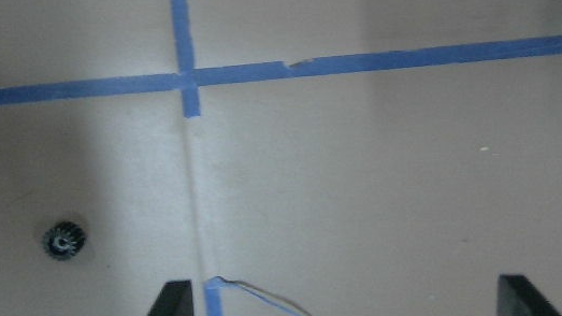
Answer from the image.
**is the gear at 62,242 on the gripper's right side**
No

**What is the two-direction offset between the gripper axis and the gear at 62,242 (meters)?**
0.175 m left, 0.051 m down

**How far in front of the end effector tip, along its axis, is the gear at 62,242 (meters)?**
0.170 m

